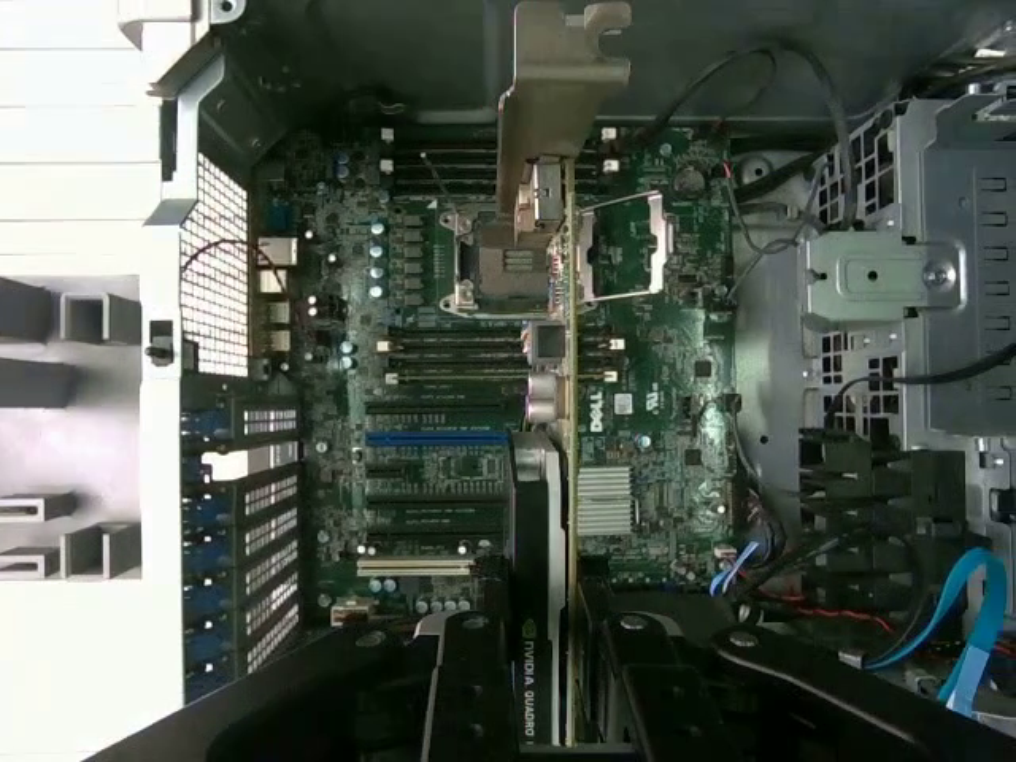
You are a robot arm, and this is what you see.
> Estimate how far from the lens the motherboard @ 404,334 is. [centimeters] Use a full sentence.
The distance from the camera to the motherboard @ 404,334 is 40.8 cm.
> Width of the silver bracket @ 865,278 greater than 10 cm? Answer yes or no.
no
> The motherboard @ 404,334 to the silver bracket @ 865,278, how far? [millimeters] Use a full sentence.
Between the motherboard @ 404,334 and the silver bracket @ 865,278, the distance is 273 mm.
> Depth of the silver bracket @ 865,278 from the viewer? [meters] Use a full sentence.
The distance between the lens and the silver bracket @ 865,278 is 0.339 m.
